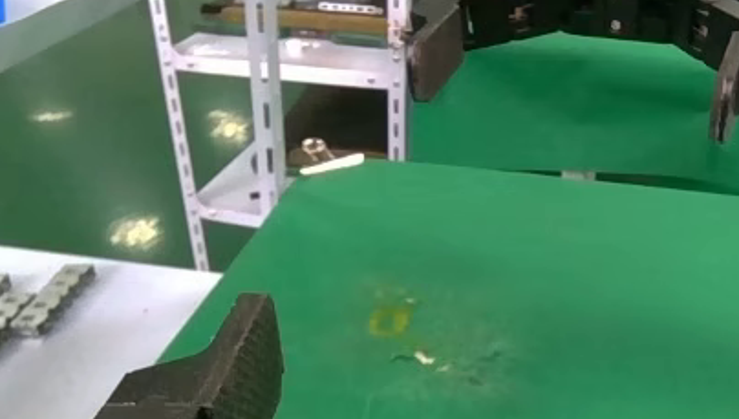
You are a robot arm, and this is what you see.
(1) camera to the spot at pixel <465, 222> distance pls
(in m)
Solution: About 0.785 m from the camera.
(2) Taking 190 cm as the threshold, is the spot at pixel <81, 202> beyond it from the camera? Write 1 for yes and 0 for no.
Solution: 1
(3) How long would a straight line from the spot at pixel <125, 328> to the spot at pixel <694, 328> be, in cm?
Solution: approx 54.1 cm
